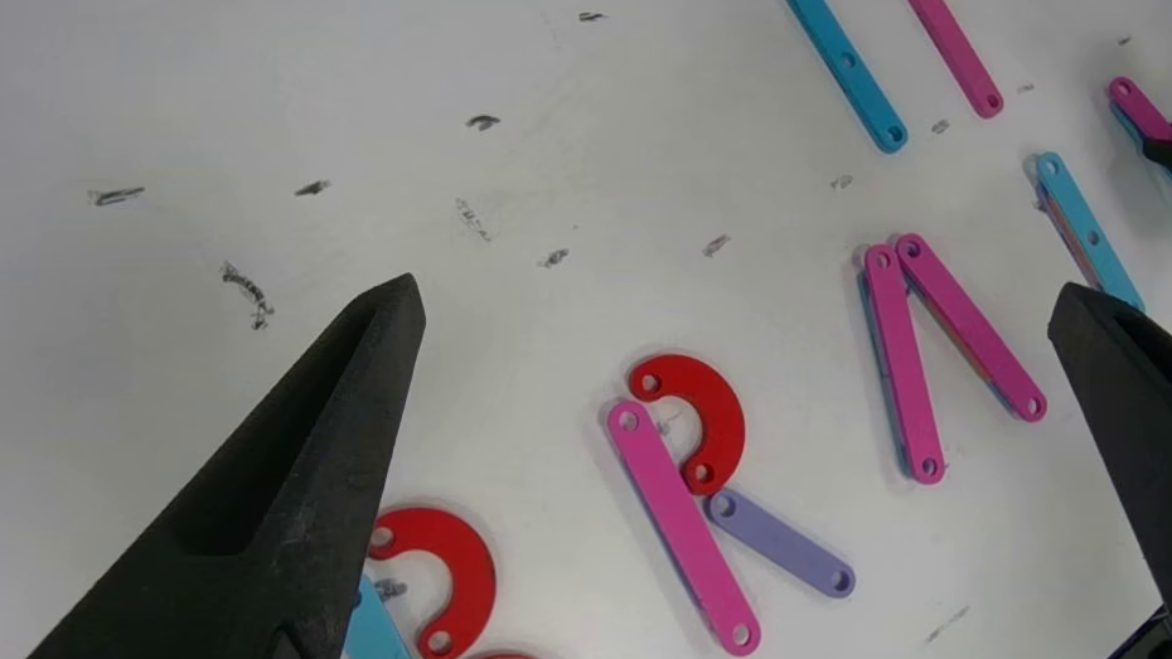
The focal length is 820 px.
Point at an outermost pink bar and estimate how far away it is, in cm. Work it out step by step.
Location: (886, 281)
Edges: (877, 246), (929, 482)
Apparent size = sqrt((929 - 877)^2 + (482 - 246)^2) = 242 px
Actual size: about 12.9 cm
Distance = focal length * actual size / apparent size = 820 * 12.9 / 242 = 43.7 cm
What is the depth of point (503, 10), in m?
0.42
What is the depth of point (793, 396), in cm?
42.3
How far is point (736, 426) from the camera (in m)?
0.40
